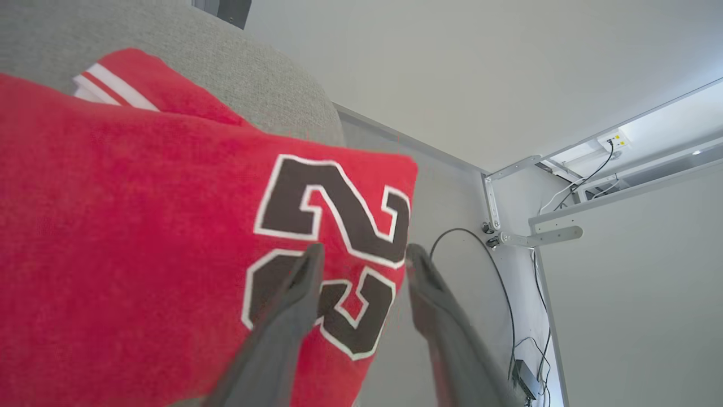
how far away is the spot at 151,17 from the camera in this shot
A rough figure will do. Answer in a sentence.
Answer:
Its depth is about 210 mm.
